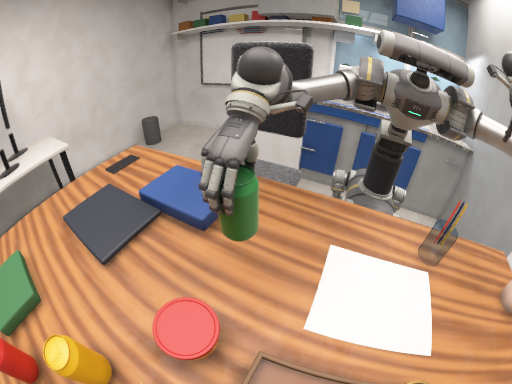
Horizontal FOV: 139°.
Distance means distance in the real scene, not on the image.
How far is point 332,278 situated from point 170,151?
8.707ft

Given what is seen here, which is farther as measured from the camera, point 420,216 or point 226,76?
point 226,76

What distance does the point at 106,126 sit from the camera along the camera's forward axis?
7.560ft

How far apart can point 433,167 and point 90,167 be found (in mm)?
3923

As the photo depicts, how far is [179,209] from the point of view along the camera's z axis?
49.6 centimetres

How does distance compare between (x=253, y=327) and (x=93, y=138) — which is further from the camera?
(x=93, y=138)

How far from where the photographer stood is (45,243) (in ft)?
1.292

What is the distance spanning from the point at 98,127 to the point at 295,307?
3048 millimetres

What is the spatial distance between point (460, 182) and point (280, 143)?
71.38 inches

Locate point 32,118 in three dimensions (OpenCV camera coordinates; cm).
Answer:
(-245.6, -80.8, 128.0)

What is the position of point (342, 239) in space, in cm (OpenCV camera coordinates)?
(21.5, 11.8, 48.7)

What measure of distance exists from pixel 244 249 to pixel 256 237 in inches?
1.81

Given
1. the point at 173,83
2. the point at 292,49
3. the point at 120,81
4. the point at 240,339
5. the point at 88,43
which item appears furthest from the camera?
the point at 173,83

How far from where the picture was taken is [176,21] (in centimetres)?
250.0

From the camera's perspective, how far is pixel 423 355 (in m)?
0.222

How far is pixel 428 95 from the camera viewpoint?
46.5 cm

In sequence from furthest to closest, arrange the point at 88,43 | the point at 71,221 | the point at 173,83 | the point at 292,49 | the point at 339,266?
the point at 173,83
the point at 88,43
the point at 292,49
the point at 71,221
the point at 339,266

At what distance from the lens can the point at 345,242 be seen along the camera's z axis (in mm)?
479

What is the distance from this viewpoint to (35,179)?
1.502m

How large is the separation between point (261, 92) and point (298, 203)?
0.386 m

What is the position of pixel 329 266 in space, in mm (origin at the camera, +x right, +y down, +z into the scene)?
(159, 161, 419)

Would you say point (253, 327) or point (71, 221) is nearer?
point (253, 327)

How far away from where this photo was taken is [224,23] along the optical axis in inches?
79.79
